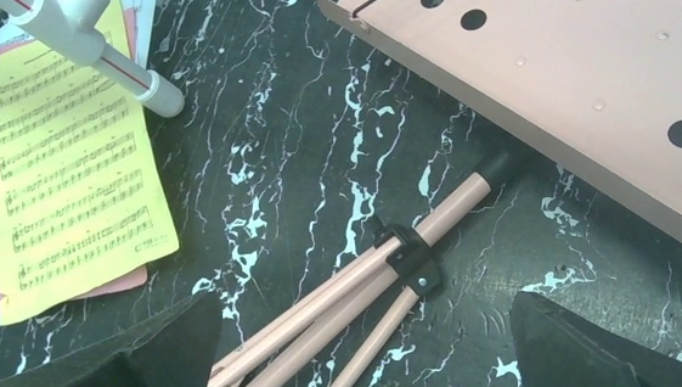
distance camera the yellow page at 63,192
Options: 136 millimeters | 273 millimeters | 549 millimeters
549 millimeters
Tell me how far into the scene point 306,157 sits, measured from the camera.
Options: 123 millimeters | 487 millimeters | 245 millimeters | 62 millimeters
487 millimeters
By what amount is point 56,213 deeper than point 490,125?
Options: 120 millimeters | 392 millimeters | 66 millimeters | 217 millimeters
120 millimeters
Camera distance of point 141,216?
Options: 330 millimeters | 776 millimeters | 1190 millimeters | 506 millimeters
506 millimeters
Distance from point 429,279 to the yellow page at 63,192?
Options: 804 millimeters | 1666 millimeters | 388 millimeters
388 millimeters
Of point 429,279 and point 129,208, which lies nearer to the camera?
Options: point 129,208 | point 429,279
point 429,279
